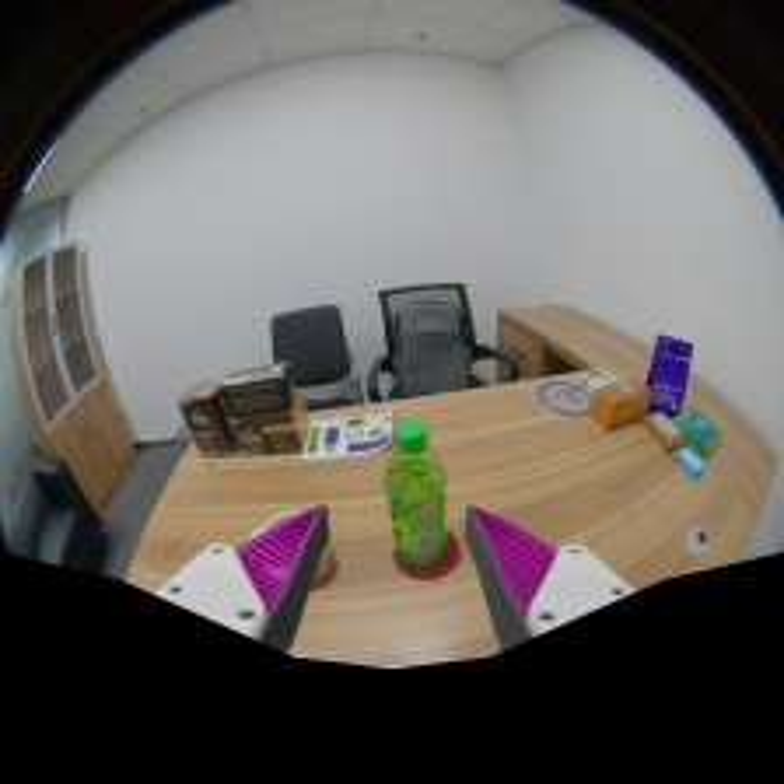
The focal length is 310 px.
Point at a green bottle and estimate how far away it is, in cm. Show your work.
Position in the image: (418, 498)
Opposite edges: (386, 493), (442, 493)
Size in pixels = 442 - 386 = 56 px
Physical size ~ 5.4 cm
Depth = focal length * physical size / size in pixels = 310 * 5.4 / 56 = 29.9 cm
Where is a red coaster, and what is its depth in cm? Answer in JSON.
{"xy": [439, 568], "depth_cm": 33.2}
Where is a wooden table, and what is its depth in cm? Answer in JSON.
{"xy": [526, 456], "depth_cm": 50.1}
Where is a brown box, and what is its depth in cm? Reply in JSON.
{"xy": [621, 407], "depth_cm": 48.9}
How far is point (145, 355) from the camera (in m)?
1.680
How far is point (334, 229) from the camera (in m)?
1.540
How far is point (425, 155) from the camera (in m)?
1.384
